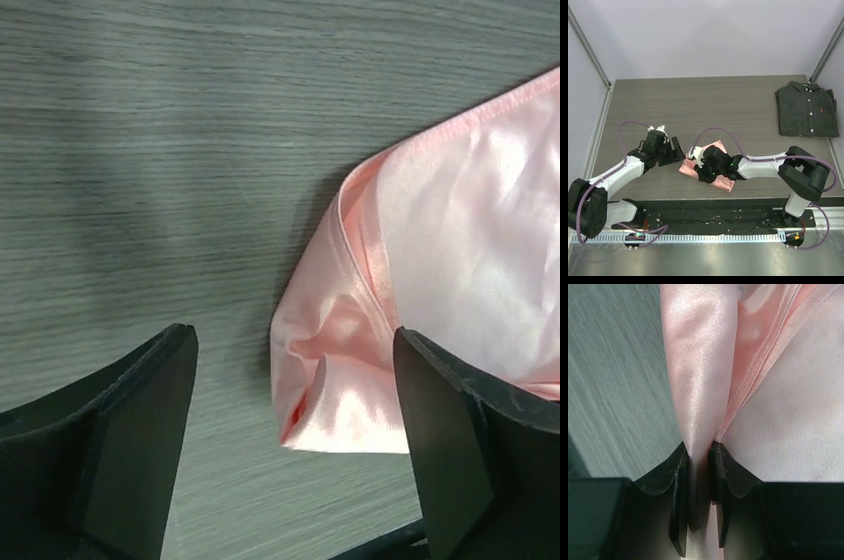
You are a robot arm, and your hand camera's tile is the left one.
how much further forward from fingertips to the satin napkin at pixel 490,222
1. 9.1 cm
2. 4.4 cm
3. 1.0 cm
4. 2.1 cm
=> 1.
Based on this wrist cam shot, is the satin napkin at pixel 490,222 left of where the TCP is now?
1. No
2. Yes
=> 1.
